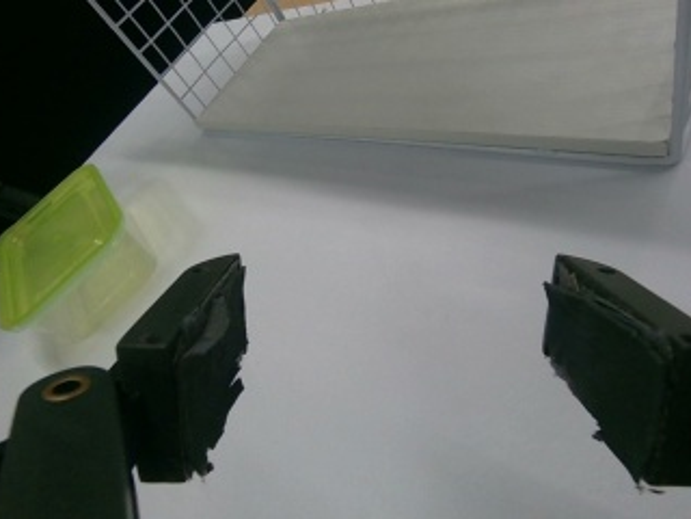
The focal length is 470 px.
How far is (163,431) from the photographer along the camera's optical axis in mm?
72

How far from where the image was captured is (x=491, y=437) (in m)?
0.183

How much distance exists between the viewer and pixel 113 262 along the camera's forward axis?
39.4cm

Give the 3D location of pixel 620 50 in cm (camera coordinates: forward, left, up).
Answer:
(24.6, -14.7, 11.1)

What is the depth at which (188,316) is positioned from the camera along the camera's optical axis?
7.7 centimetres

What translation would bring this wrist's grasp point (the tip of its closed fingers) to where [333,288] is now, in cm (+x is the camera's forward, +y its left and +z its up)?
(15.3, 1.8, -1.0)

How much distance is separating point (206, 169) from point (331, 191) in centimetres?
15.3

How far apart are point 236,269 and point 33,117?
0.854 meters

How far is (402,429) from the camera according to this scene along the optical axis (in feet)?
0.663

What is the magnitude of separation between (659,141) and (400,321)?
5.63 inches

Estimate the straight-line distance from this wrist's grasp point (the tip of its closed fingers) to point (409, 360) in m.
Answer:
0.116

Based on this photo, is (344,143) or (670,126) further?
(344,143)

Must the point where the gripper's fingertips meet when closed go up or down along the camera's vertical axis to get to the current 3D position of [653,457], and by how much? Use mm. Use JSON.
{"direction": "down", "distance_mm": 23}

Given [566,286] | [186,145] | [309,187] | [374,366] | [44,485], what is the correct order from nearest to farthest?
[44,485] → [566,286] → [374,366] → [309,187] → [186,145]

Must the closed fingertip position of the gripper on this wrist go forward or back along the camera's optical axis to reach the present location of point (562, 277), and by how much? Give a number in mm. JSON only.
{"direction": "back", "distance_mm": 19}

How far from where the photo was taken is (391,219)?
0.901 feet

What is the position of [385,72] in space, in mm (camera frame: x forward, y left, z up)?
(341, -29, 136)

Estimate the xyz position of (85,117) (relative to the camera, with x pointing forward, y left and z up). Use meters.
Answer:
(0.781, 0.430, 0.234)

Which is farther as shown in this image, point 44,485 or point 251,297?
point 251,297

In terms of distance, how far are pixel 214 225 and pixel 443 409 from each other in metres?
0.230

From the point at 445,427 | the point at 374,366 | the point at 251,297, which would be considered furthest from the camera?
the point at 251,297

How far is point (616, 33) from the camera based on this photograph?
0.255 metres

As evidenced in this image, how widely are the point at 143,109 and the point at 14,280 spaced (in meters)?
0.287

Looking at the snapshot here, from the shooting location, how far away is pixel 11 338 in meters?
0.399

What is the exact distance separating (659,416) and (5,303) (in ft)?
1.282

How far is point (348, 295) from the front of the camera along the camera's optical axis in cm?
25.9

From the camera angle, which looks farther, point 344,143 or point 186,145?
point 186,145
